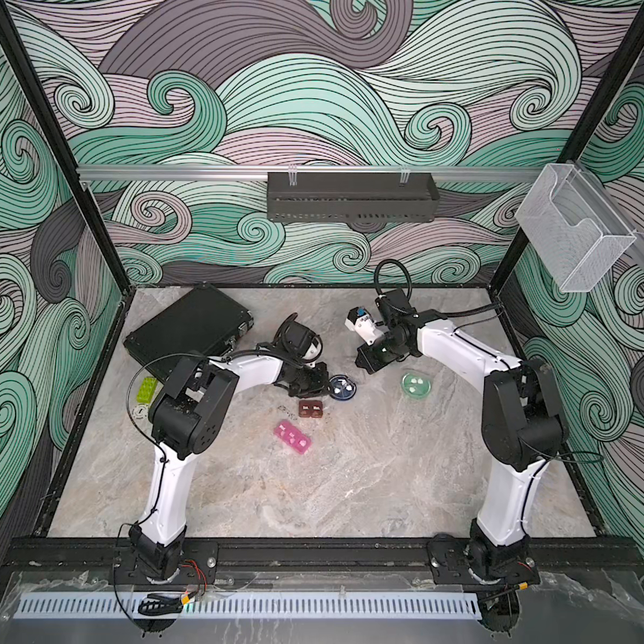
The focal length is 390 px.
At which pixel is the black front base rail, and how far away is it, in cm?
(328, 552), 77.3 cm
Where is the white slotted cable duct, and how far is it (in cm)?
(202, 606), 71.2 cm
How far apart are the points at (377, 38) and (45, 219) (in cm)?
81.2
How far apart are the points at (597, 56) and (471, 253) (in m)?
0.528
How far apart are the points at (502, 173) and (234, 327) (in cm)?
78.2
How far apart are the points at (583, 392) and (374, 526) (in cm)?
58.6
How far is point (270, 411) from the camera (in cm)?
96.2
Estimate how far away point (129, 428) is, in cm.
92.9
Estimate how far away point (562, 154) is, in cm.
93.7
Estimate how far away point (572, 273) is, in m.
0.807
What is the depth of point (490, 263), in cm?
120.8
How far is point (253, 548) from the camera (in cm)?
77.5
